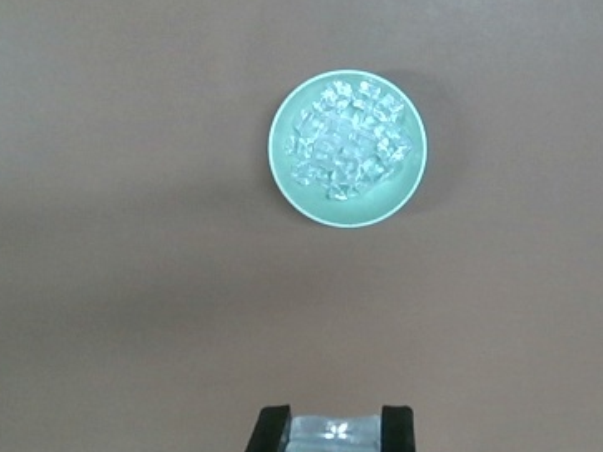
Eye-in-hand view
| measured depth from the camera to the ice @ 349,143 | 22 in |
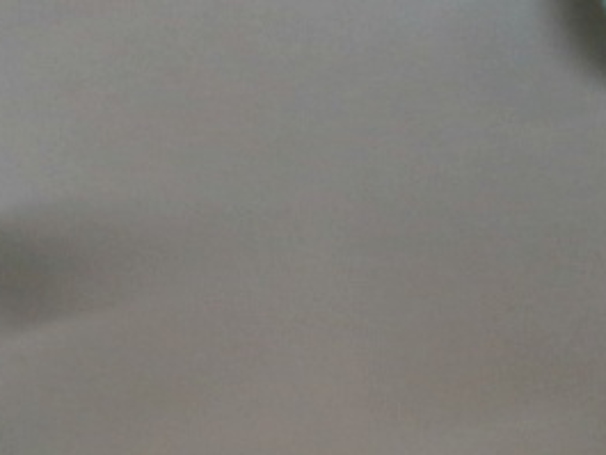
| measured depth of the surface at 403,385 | 24 in |
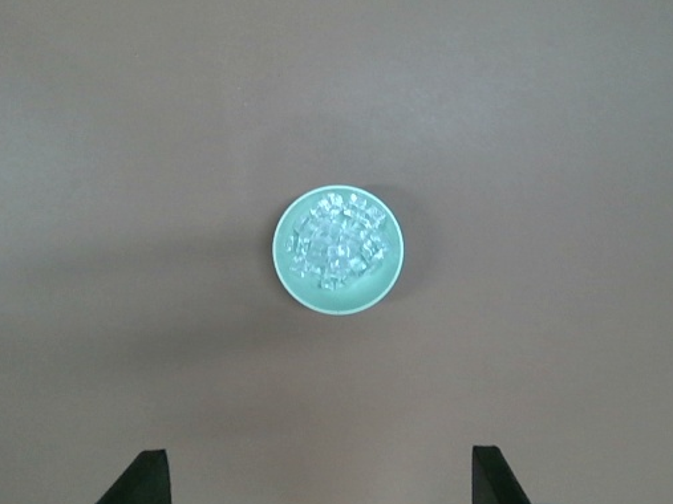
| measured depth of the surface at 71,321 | 24 in |
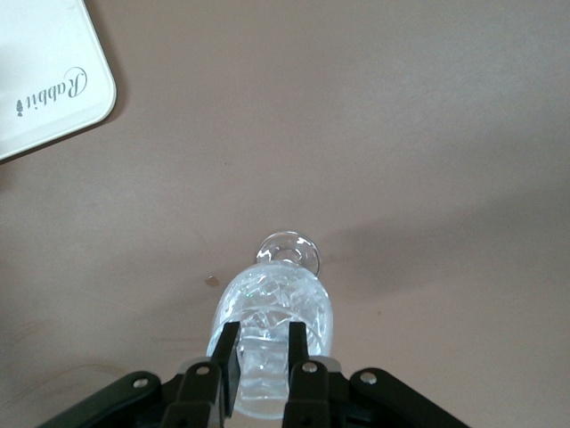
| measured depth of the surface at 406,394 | 4 in |
